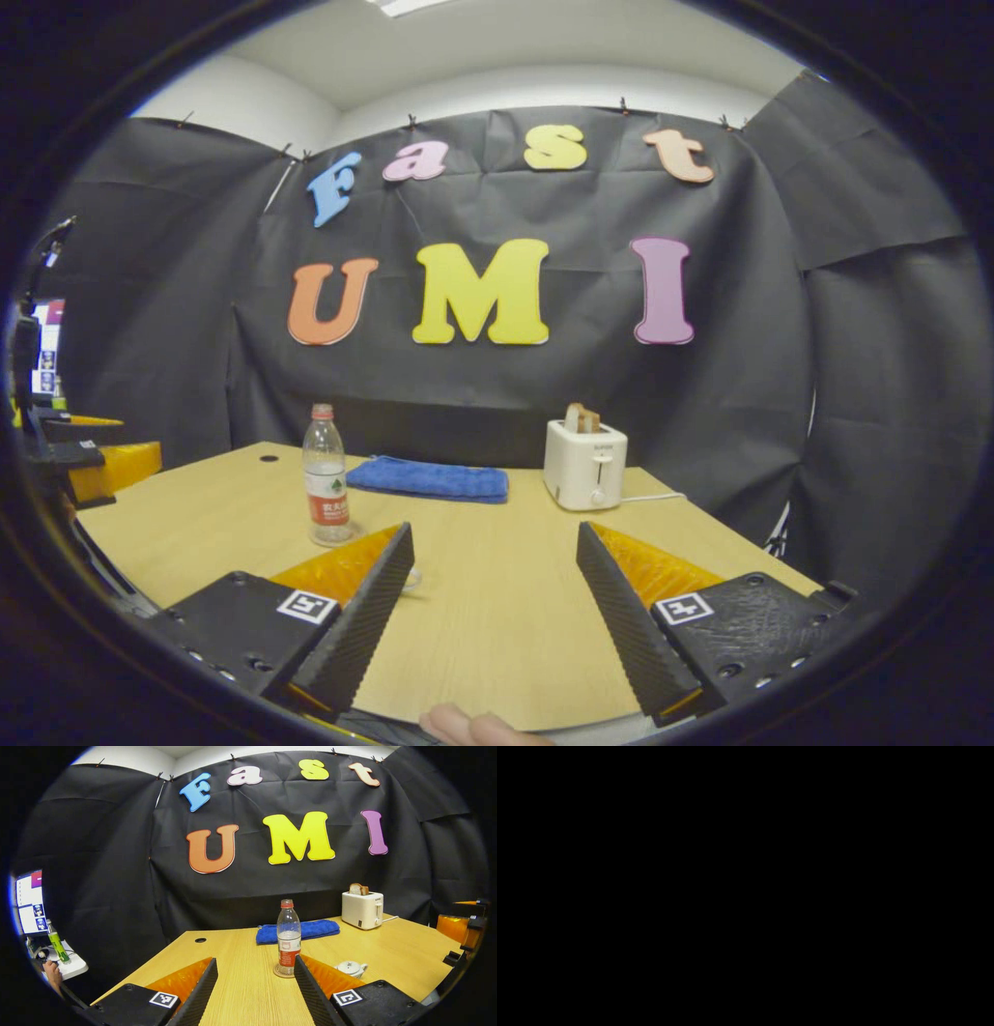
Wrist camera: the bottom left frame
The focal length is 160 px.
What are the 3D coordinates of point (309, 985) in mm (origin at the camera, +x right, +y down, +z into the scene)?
(45, 84, 90)

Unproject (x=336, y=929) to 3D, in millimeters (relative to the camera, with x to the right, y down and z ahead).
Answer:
(341, 191, 534)

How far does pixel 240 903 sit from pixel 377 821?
35.80 inches

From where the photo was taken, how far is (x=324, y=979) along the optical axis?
0.091 m

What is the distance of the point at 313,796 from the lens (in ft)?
2.319

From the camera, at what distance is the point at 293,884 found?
0.731m

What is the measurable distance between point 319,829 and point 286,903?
588 millimetres

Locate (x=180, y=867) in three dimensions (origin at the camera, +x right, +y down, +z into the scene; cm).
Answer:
(-36.6, -11.5, 79.2)

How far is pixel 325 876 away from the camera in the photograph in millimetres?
707

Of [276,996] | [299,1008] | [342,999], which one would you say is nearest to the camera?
[342,999]

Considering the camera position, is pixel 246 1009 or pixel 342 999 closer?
pixel 342 999

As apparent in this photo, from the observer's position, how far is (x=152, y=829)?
790 mm

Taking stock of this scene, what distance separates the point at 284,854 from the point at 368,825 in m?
0.519

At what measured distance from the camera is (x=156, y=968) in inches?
14.53

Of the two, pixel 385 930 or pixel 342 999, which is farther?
pixel 385 930

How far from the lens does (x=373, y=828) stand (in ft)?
1.968

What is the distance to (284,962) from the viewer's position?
33.7 cm

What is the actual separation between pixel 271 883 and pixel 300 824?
0.379 meters

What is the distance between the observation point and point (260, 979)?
0.326 meters

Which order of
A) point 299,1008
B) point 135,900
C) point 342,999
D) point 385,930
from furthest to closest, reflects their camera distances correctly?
point 135,900, point 385,930, point 299,1008, point 342,999

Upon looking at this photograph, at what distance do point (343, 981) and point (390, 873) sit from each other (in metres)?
0.915

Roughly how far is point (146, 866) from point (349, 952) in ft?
3.319

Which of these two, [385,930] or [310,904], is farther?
[310,904]
